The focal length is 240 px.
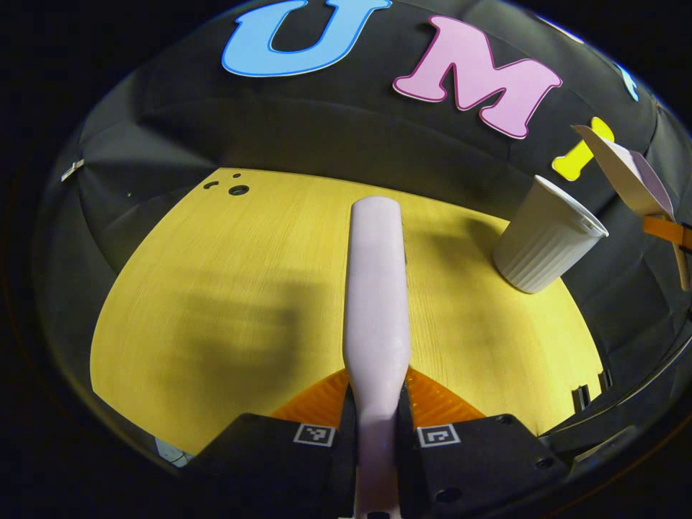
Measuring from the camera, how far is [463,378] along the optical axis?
0.847ft

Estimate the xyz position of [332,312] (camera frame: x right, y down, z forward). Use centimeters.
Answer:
(-2.0, 8.5, 32.0)

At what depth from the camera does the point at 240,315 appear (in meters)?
0.29

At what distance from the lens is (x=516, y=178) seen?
506 mm

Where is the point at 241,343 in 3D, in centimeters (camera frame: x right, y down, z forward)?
(-14.0, 12.1, 26.1)

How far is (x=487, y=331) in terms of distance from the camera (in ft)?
1.07

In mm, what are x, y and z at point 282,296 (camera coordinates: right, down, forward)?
(-94, 61, 325)

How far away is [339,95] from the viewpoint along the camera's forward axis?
0.38 metres

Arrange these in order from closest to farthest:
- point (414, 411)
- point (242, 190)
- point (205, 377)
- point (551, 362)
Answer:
point (414, 411) → point (205, 377) → point (551, 362) → point (242, 190)

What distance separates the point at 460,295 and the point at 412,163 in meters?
0.40

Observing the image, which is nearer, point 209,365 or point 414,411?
point 414,411

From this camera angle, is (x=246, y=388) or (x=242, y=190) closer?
(x=246, y=388)

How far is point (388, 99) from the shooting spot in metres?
0.38

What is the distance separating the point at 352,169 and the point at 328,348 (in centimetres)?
50.6

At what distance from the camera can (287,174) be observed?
60.5 centimetres

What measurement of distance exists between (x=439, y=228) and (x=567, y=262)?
0.33m

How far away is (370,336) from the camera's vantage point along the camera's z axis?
0.10 meters

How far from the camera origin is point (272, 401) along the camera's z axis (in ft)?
0.70

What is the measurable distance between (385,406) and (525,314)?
1.511ft

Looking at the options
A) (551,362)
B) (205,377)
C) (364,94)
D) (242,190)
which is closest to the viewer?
(205,377)

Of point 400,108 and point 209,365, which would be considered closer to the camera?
point 209,365

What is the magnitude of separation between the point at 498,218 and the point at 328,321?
0.70m

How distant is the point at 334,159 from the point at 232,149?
0.965ft
